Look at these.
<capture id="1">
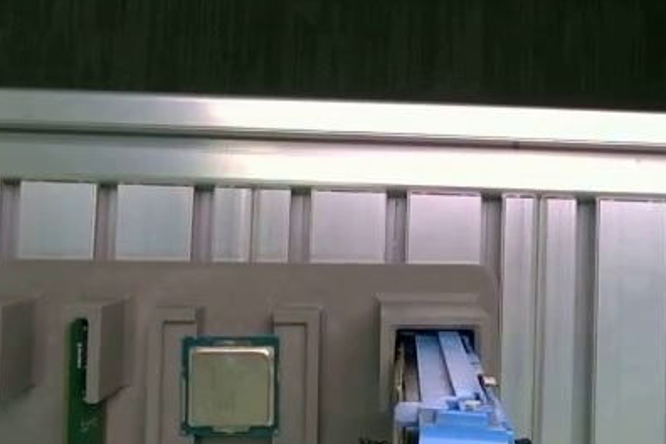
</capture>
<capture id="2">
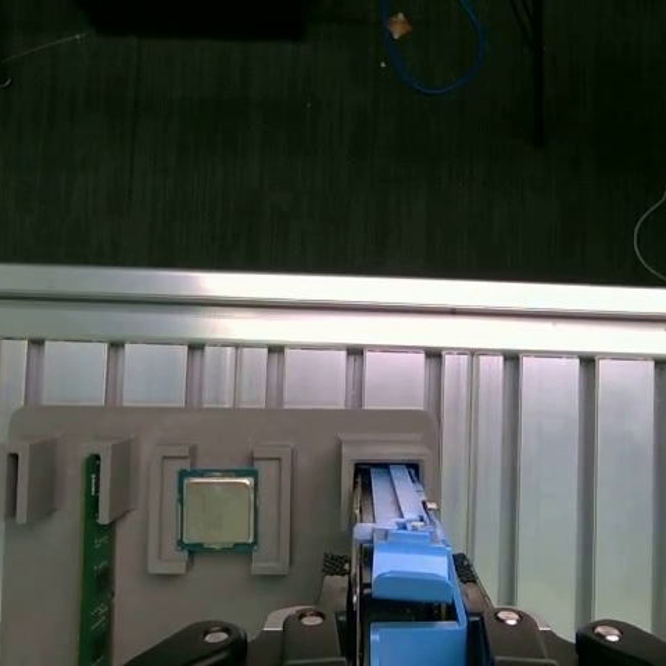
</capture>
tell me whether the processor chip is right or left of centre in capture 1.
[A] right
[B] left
B
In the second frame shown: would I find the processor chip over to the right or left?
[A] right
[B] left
B
